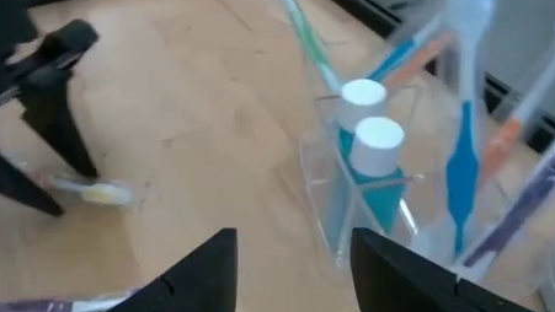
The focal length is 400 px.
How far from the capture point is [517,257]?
24.8cm

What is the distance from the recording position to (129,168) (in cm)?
29.5

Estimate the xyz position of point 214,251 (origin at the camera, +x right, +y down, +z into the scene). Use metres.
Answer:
(-0.014, 0.021, 0.086)

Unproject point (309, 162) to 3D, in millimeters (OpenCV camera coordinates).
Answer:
(24, 5, 302)

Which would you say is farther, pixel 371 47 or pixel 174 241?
pixel 371 47

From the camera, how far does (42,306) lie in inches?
8.38

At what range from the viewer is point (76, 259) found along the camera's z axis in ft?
0.79

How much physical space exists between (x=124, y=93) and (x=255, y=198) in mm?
172

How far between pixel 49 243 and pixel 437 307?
25.6 cm

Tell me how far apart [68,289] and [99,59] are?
0.832 feet

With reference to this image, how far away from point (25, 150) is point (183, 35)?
0.20m

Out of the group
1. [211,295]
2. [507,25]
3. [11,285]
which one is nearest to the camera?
[211,295]

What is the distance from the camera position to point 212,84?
1.213 ft

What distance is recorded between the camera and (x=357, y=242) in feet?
0.33

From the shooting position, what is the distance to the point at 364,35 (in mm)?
430

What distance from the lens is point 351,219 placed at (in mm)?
212
